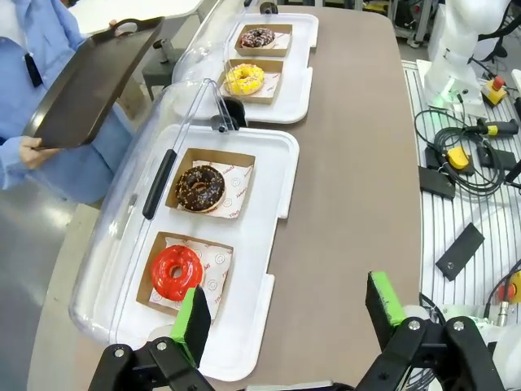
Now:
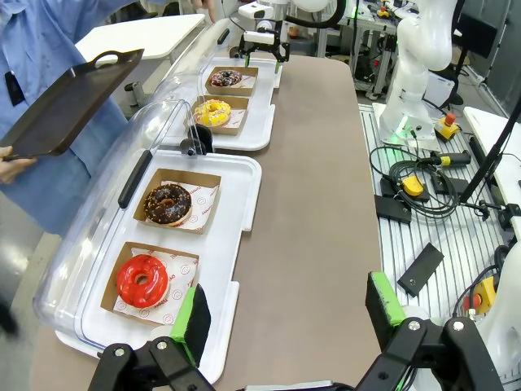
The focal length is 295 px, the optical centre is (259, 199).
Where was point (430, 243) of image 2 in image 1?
[471, 222]
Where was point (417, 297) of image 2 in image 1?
[453, 282]
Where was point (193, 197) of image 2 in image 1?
[226, 178]
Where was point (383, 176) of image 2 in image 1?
[428, 144]
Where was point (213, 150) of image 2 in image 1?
[246, 123]
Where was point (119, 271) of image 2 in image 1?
[153, 263]
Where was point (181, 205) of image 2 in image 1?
[213, 190]
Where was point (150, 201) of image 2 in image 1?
[181, 187]
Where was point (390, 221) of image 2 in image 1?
[433, 196]
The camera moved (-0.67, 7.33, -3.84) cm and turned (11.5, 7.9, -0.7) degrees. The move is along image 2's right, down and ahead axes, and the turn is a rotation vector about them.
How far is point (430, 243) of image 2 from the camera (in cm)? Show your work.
In image 1: (471, 222)
Lens distortion: too large to triangulate
Depth by eye ≈ 67.0 cm
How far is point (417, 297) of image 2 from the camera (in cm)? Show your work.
In image 1: (453, 282)
Lens distortion: too large to triangulate
Depth by eye ≈ 59.4 cm
